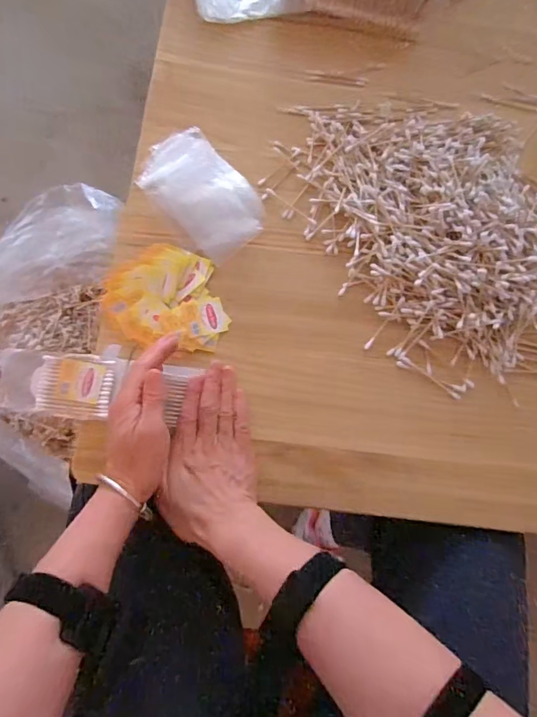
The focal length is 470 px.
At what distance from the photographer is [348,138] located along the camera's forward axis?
52.1 centimetres

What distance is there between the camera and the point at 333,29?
54.8cm

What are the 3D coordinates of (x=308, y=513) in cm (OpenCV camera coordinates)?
(6.6, 26.2, 84.7)

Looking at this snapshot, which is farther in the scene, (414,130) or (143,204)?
(414,130)

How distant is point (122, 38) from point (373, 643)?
133.8cm

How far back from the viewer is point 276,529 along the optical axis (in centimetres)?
40.0

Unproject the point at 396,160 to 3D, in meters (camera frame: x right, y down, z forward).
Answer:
(0.144, -0.223, 0.516)

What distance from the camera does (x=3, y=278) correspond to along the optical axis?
2.548 ft

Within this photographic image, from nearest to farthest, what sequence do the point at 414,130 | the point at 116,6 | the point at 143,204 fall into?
the point at 143,204, the point at 414,130, the point at 116,6

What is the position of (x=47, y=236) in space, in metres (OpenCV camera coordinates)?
(-0.388, -0.216, 0.786)

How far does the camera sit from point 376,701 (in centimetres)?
31.9

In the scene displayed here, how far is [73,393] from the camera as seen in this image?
44.4 centimetres

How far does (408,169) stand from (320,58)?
18.5 centimetres

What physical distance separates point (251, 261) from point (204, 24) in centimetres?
30.5

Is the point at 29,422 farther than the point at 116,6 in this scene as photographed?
No

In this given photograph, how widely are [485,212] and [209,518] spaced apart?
40.5 centimetres

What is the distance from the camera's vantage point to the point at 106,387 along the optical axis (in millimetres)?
449

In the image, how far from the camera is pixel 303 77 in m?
0.545

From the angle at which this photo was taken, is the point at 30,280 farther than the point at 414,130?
Yes

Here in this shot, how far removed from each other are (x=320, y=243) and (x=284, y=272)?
0.173 ft

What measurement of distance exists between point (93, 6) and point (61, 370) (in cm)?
110.2

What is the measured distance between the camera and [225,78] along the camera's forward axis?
0.527m

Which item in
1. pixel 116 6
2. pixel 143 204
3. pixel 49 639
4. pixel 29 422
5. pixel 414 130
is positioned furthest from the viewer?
pixel 116 6
